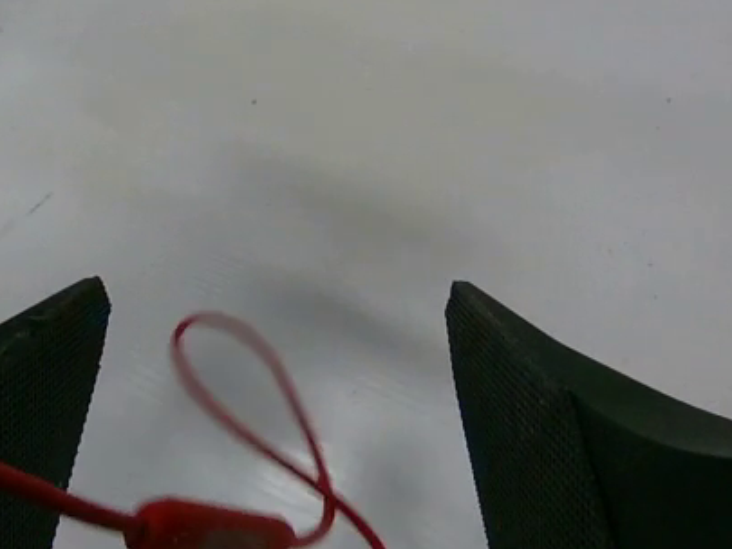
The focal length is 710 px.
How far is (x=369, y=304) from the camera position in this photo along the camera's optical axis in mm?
391

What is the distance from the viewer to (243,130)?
45.8 centimetres

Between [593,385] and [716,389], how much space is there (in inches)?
11.20

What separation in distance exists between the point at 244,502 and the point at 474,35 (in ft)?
1.039

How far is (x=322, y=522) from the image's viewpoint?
347 millimetres

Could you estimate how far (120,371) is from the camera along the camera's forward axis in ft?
1.305

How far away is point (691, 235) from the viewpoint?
0.378 meters

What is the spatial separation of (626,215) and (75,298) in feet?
1.066

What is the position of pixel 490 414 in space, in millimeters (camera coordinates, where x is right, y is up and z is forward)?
(20, -23, 121)

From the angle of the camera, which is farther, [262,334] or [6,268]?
[6,268]

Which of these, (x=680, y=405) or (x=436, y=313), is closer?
(x=680, y=405)

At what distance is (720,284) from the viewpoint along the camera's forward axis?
365mm

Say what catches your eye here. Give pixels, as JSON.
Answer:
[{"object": "thin cord", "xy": [217, 530]}]

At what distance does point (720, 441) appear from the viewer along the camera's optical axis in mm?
74

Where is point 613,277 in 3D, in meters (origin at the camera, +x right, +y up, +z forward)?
(0.125, 0.000, 0.376)

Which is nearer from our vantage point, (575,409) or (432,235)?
(575,409)

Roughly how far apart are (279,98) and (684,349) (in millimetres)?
281

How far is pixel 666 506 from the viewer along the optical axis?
0.066 m
